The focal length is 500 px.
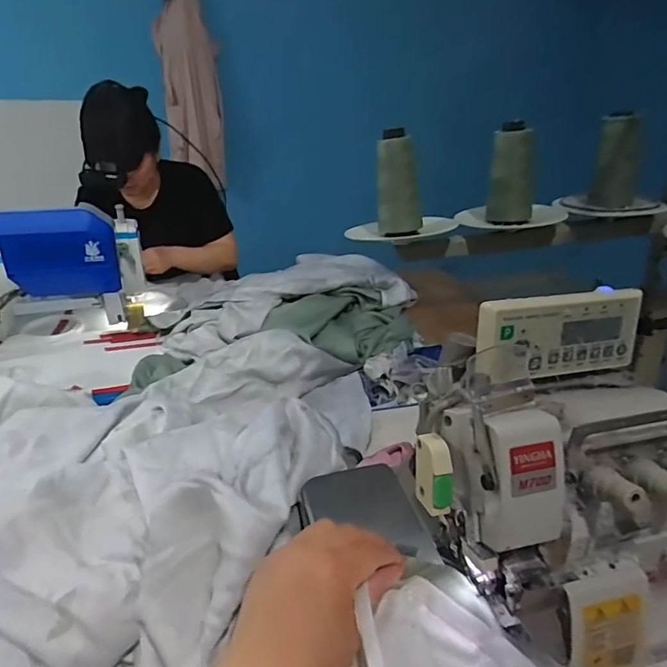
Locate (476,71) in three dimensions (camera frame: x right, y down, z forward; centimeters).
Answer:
(39.6, -72.4, 139.2)

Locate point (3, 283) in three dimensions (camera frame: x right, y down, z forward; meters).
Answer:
(-0.663, -0.100, 1.013)

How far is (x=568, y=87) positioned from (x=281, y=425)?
3.112ft

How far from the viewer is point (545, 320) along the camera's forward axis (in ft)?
1.358

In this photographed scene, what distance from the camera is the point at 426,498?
1.181 feet

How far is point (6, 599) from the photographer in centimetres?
38.9

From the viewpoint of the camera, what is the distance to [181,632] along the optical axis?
379 mm

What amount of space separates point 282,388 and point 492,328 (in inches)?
21.00

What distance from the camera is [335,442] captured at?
557mm

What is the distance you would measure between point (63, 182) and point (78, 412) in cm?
107.2

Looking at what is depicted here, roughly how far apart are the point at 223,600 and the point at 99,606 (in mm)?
105

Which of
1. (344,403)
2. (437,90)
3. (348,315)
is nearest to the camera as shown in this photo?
(344,403)

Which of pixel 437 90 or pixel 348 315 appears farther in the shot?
pixel 437 90

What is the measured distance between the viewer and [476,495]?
1.129ft

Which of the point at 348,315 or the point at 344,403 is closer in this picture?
the point at 344,403

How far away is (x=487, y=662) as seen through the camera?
31.9cm

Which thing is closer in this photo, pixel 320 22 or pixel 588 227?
pixel 588 227

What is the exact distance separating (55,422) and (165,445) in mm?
204

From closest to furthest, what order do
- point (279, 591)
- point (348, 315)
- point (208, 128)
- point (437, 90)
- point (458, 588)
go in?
point (279, 591)
point (458, 588)
point (348, 315)
point (437, 90)
point (208, 128)

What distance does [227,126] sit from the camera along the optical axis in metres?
2.477

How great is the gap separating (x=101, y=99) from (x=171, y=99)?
51.51 inches

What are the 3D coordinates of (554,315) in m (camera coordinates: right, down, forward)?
(0.183, -0.015, 0.417)

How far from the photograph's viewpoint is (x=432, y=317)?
3.690 feet
